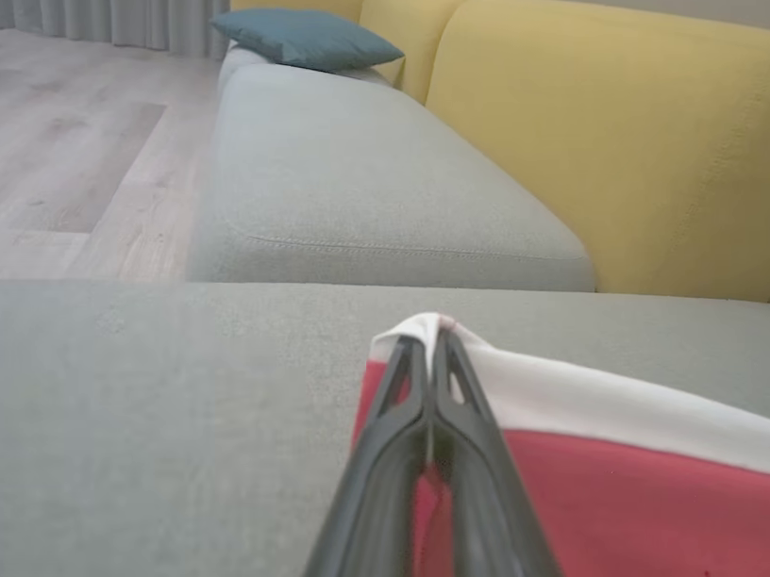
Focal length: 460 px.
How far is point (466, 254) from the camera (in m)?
0.60
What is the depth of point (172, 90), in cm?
221.4
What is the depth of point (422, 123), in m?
1.07
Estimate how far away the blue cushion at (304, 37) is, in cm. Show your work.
Real span ≈ 64.6 cm
Endpoints: (211, 21), (403, 55)
Span in the image = √((403 − 211)² + (55 − 21)²) = 195 px
Distance = focal length × real span / span in the image = 460 × 64.6 / 195 = 152.4 cm
